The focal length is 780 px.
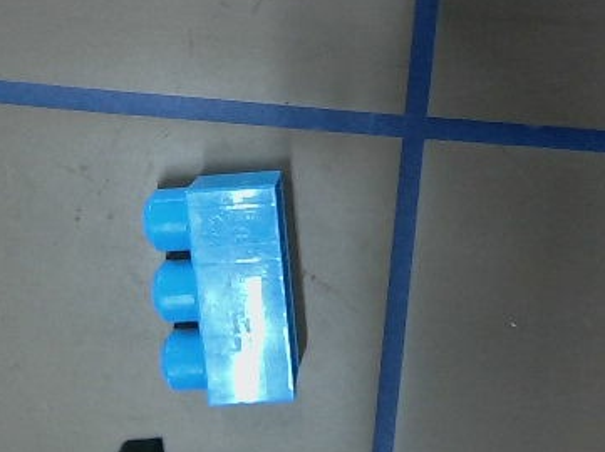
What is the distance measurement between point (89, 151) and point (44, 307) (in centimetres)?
7.8

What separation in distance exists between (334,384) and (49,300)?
0.453 ft

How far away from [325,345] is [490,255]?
0.087 m

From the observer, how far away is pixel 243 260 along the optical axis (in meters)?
0.326

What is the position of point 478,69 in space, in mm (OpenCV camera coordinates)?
(76, -68, 333)

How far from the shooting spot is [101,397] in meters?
0.389

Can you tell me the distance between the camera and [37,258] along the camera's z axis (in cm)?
37.1

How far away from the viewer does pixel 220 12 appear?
1.088ft

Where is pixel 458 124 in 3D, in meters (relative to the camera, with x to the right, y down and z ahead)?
(0.069, -0.045, 0.340)

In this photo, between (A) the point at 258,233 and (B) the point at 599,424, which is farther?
(B) the point at 599,424

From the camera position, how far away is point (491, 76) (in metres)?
0.333

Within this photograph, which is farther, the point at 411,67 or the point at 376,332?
the point at 376,332

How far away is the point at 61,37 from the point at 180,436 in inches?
7.64

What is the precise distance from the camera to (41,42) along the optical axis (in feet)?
1.117

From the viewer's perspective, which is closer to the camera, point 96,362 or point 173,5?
point 173,5

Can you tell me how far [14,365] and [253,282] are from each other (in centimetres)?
13.6

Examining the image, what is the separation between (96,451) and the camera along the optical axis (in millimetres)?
398

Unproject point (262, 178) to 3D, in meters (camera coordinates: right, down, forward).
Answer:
(-0.017, -0.020, 0.332)

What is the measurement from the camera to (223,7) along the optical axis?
331 millimetres

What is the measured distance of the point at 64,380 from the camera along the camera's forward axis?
15.24 inches

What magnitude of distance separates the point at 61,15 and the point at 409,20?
0.149 m
